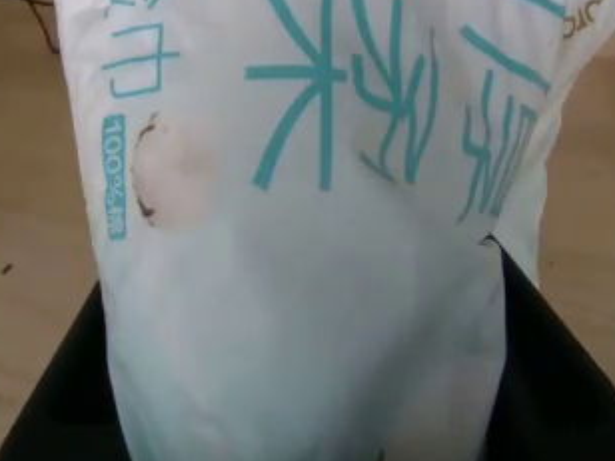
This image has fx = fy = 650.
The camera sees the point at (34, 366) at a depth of 0.230 metres.
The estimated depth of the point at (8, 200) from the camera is 0.309 metres.
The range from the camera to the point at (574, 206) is 0.304 metres.
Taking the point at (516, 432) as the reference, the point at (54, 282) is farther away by 0.184 metres.
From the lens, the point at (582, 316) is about 0.254 metres away.
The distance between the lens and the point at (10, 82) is 0.409 metres.
